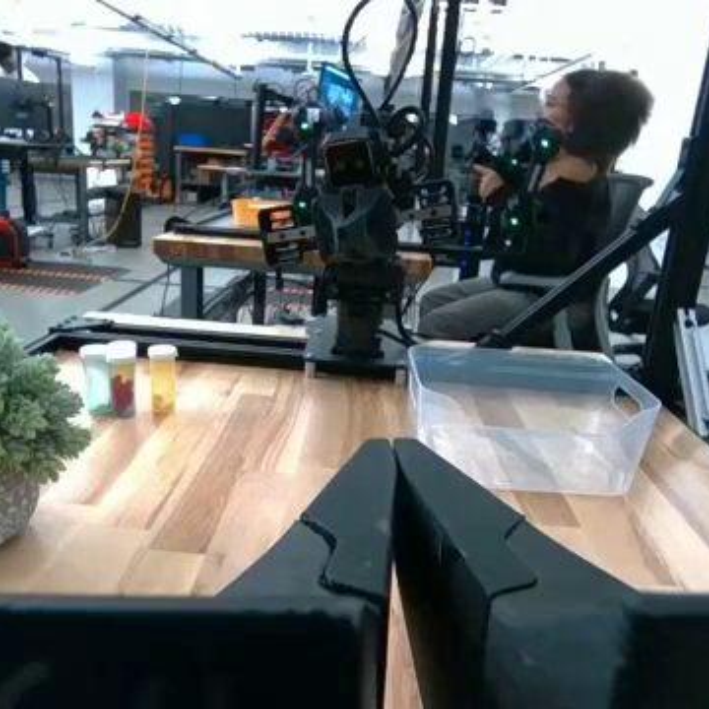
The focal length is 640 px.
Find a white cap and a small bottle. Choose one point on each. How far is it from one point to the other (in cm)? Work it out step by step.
White cap: at (123, 351), depth ≈ 58.9 cm
Small bottle: at (162, 353), depth ≈ 61.1 cm
Difference across the image ≈ 3.0 cm
Depth difference = 61.1 − 58.9 = 2.2 cm
Distance = √(difference across the image² + depth difference²) = √(3.0² + 2.2²) = 3.7 cm
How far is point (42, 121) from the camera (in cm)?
469.7
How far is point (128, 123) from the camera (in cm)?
470.1
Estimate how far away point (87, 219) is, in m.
5.212
